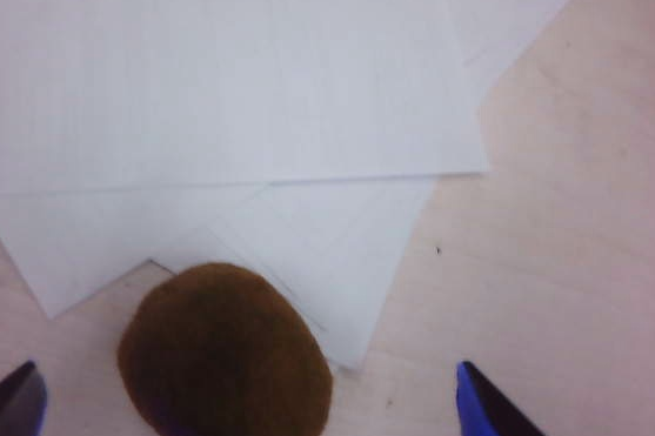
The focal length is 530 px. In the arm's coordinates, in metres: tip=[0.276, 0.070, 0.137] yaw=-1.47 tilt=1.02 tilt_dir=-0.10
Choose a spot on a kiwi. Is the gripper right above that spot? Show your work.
Kiwi: pixel (224, 355)
Going straight down, the gripper lands at: (200, 383)
Offset right in the picture ≈ 0.006 m
Offset up in the picture ≈ 0.007 m
Picture right, in the arm's axes = (cos(yaw), sin(yaw)) = (cos(-1.47), sin(-1.47)) = (0.101, -0.995)
Picture up, in the arm's axes = (-sin(yaw), cos(yaw)) = (0.995, 0.101)
Move = offset right · picture right + offset up · picture up = 0.006 · (0.101, -0.995) + 0.007 · (0.995, 0.101) = (0.008, -0.005) m
New position = tip + move = (0.276, 0.070) + (0.008, -0.005) = (0.284, 0.065) m
Distance to move = √(0.008² + (-0.005)²) = 0.009 m
Lined up (within 0.02 m)? 0.009 < 0.02, so yes
